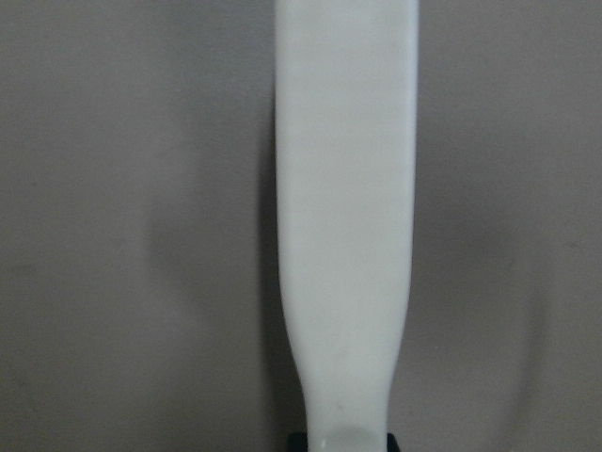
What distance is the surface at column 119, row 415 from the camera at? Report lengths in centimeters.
I'd say 22.2 cm.

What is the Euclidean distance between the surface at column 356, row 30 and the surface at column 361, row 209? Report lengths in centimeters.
4.5 cm

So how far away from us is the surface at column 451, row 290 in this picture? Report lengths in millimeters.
Looks like 225 mm.

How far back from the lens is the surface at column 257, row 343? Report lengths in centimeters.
Maybe 22.2 cm.

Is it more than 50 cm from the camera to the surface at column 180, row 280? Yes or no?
no

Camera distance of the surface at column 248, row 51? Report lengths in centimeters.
The depth is 21.2 cm.

